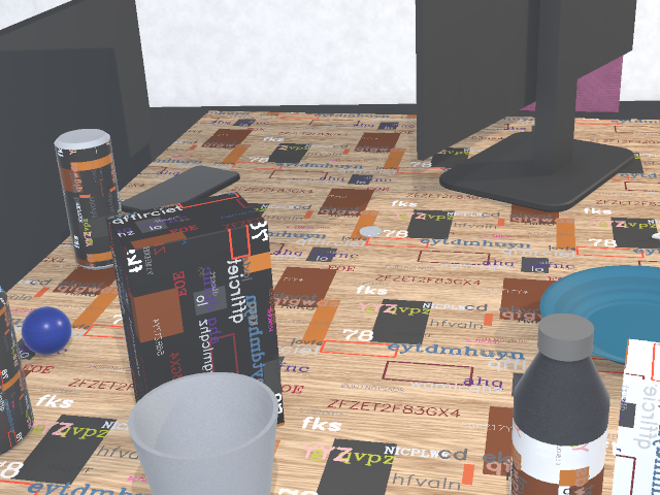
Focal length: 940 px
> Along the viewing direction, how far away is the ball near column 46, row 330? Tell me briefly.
78.3 cm, roughly.
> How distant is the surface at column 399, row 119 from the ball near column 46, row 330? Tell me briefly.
Close to 71.8 cm.
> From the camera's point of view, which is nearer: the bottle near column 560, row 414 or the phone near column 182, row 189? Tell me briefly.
It looks like the bottle is nearer.
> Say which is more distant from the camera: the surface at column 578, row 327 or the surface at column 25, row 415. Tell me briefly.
The surface at column 25, row 415, by depth.
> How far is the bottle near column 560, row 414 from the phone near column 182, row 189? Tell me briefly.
Approximately 70.5 cm.
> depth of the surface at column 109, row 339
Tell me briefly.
The depth is 82.4 cm.
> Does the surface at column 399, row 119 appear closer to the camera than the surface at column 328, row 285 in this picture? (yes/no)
No.
